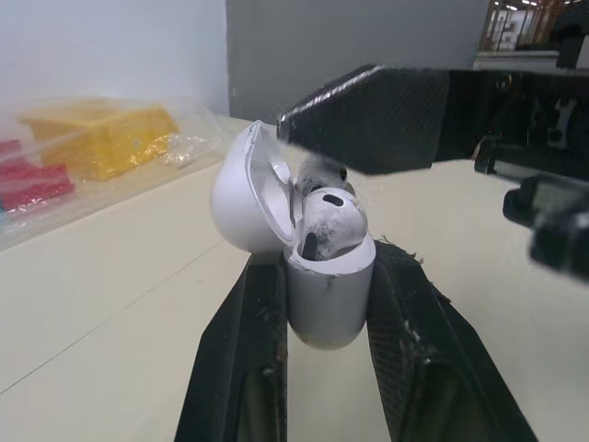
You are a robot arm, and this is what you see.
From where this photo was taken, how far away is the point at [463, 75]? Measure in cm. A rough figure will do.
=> Approximately 9 cm
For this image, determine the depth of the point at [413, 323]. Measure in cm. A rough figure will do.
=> Approximately 6 cm
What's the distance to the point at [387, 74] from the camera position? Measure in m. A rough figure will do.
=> Approximately 0.09 m
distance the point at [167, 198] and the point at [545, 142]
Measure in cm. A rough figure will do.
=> Approximately 39 cm
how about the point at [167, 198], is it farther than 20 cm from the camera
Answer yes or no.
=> Yes
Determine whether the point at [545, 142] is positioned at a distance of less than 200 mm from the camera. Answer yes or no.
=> Yes
